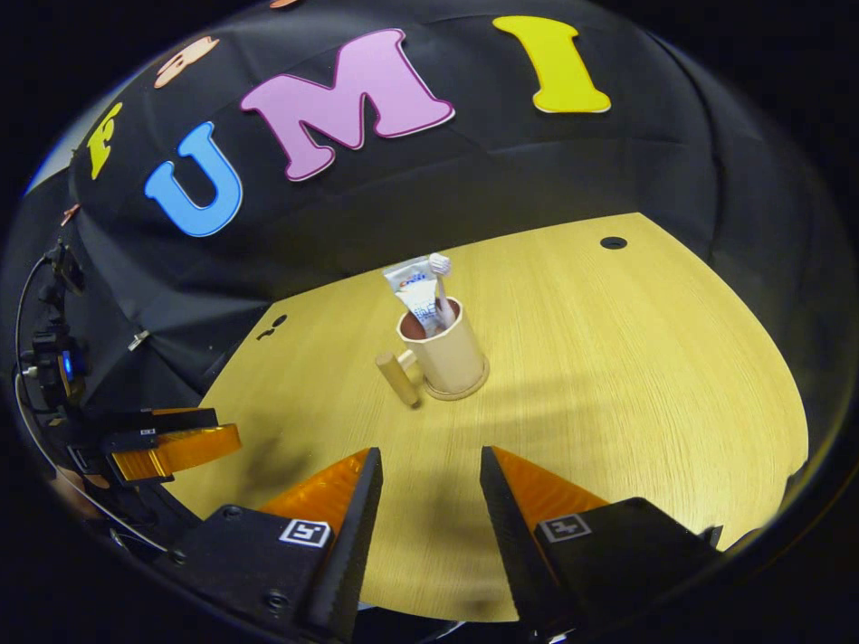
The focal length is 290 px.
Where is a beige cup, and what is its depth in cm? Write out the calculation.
Position in the image: (448, 355)
Opposite edges: (386, 376), (473, 337)
Size in pixels = √((473 − 386)² + (376 − 337)²) = 95 px
Actual size ≈ 10.4 cm
Distance from the camera = focal length × actual size ÷ size in pixels = 290 × 10.4 ÷ 95 = 31.7 cm
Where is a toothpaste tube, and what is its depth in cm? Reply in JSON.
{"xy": [412, 279], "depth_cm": 29.7}
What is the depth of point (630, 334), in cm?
28.9
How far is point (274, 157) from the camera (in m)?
0.440
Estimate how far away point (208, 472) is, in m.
0.391
